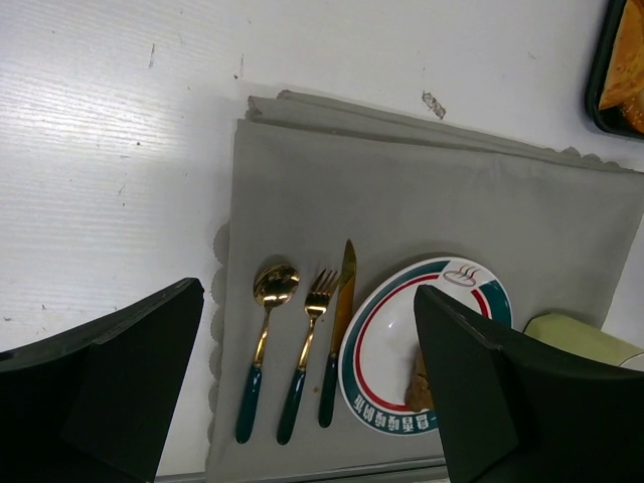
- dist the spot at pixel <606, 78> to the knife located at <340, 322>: 0.347 m
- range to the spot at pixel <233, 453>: 0.382 m
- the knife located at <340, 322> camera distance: 0.383 m
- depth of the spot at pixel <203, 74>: 0.297 m
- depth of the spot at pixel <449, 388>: 0.111 m
